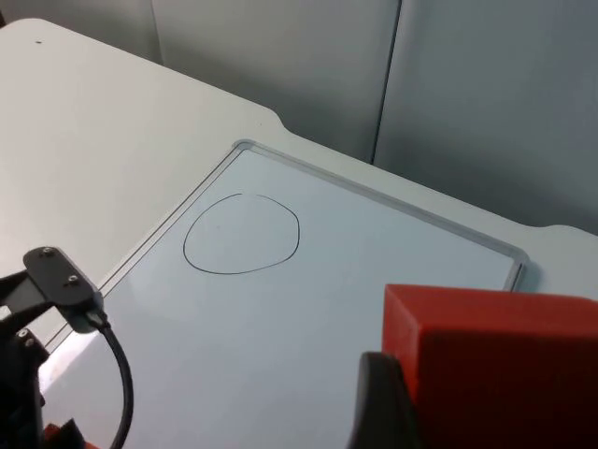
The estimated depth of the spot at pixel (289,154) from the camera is 750 mm.
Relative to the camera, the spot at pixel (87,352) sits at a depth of 556 mm.
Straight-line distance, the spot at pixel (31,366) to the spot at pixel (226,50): 616 mm.
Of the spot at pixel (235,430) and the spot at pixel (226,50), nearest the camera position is the spot at pixel (235,430).
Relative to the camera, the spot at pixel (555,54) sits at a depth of 599 mm.
